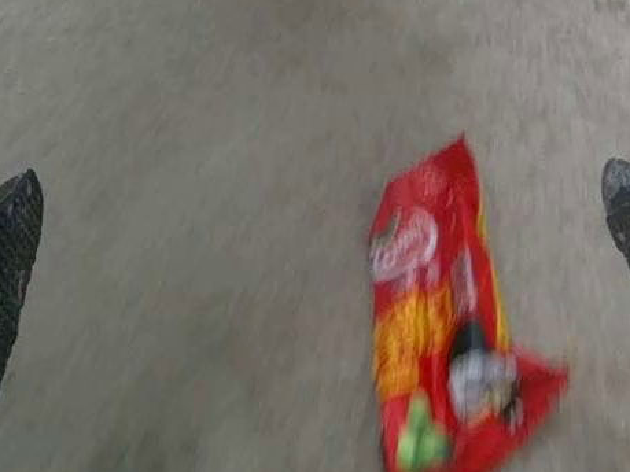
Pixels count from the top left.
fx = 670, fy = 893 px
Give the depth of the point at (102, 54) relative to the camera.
22.5 cm
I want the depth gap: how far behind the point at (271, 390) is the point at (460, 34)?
4.8 cm
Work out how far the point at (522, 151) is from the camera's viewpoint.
21.5 cm
